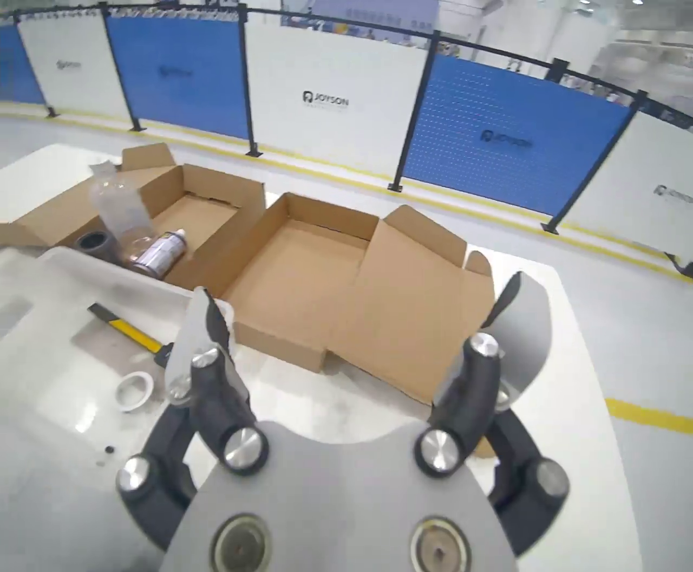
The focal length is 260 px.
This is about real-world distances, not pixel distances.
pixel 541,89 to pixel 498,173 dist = 0.64 metres
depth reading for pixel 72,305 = 0.38 metres
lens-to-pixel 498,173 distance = 2.19 metres
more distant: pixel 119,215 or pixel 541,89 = pixel 541,89
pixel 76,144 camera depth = 2.43 metres
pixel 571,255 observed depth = 2.06 metres
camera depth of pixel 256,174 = 2.38 metres
